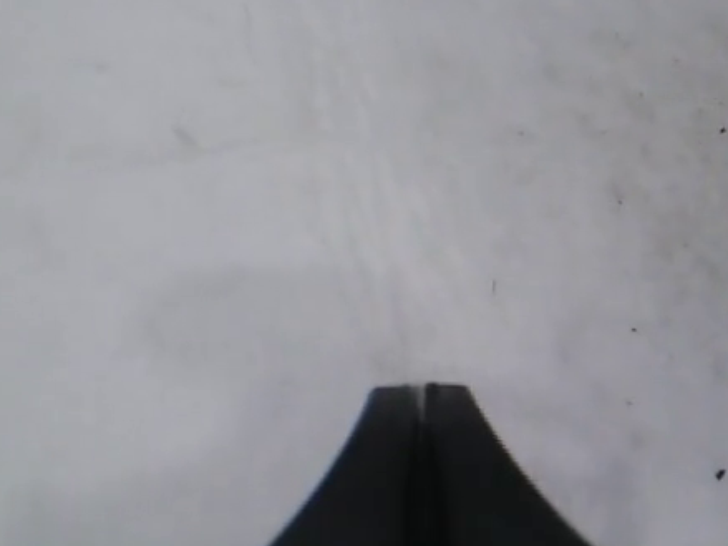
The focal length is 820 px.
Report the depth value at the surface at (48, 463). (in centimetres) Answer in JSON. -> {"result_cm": 23.2}
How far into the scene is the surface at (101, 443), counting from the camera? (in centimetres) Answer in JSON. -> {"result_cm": 23.6}
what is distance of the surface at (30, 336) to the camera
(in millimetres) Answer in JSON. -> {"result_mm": 248}
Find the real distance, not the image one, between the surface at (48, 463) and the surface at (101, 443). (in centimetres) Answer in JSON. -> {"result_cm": 1.4}
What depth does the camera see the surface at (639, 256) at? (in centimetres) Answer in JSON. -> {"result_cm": 28.3}
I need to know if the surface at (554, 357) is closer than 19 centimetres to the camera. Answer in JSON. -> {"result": false}
